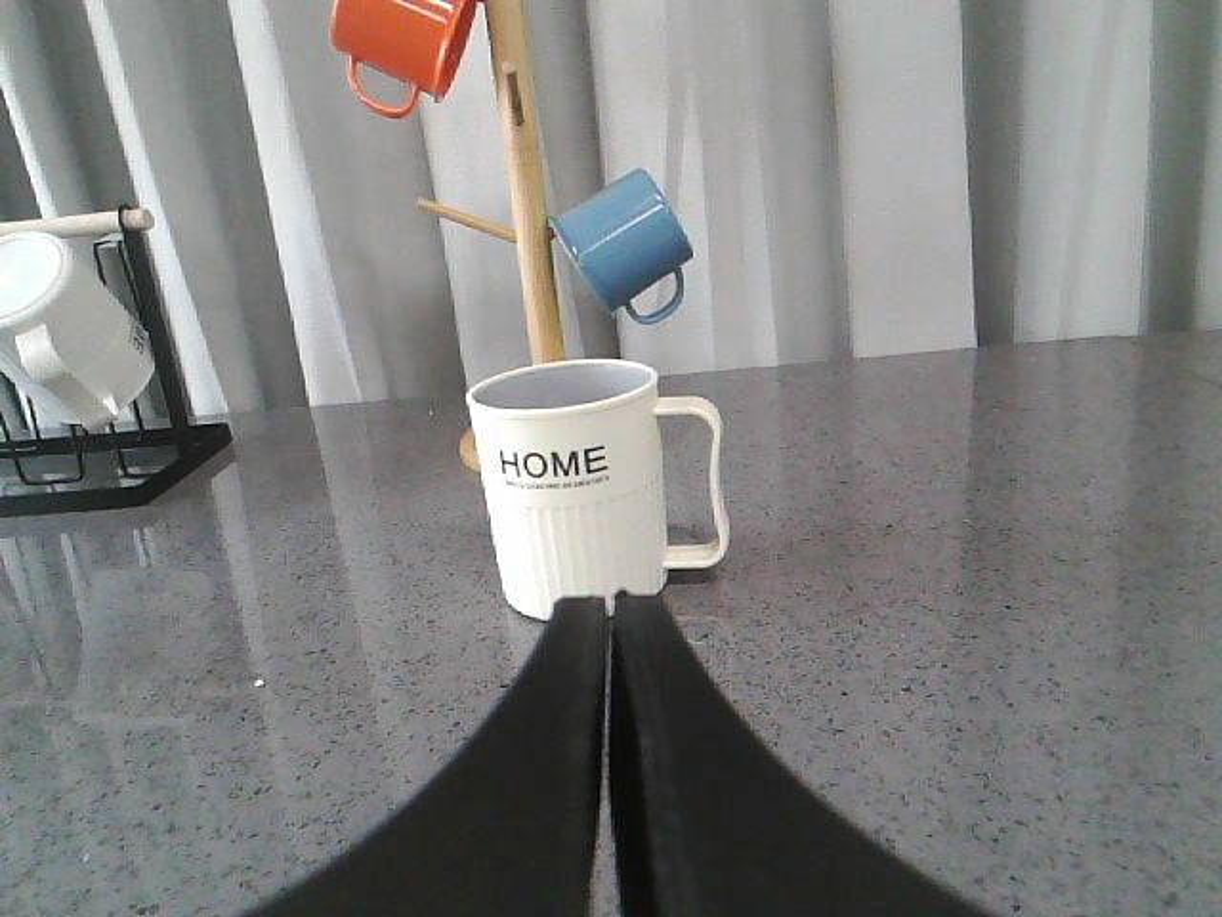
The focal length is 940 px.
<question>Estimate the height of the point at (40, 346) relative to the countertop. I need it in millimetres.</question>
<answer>110 millimeters</answer>
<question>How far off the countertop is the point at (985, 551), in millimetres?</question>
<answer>0 millimeters</answer>
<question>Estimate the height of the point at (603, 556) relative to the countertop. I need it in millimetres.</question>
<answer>29 millimeters</answer>
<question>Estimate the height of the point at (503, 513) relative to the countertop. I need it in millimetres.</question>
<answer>48 millimeters</answer>
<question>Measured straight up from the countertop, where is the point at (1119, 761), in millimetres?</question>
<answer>0 millimeters</answer>
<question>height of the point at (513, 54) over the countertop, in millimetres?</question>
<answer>238 millimeters</answer>
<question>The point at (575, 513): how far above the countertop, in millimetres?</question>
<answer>50 millimeters</answer>
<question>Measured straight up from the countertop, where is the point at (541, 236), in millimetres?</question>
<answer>135 millimeters</answer>
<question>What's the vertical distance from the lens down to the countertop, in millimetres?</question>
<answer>199 millimeters</answer>
